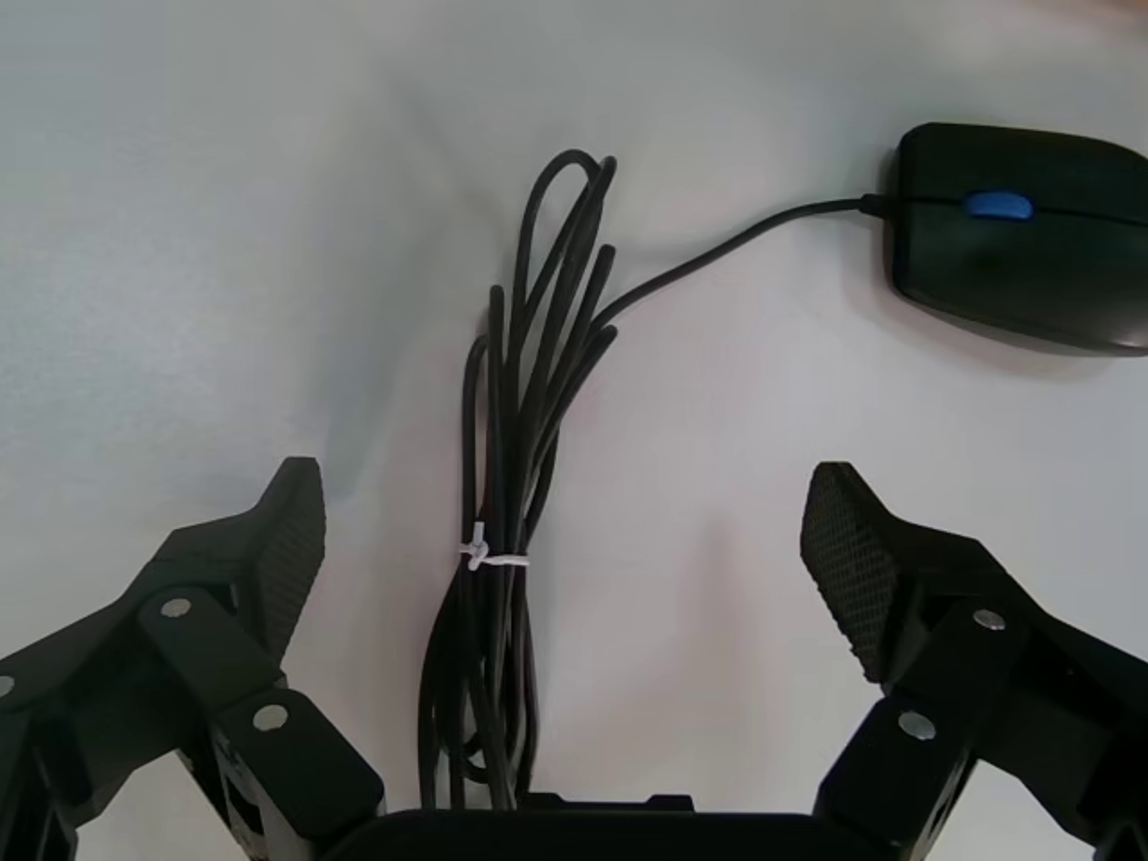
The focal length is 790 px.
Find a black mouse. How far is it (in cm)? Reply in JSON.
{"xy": [1048, 260], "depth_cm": 21.1}
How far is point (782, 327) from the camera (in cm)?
20.2
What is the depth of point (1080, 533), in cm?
22.1
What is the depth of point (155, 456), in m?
0.16
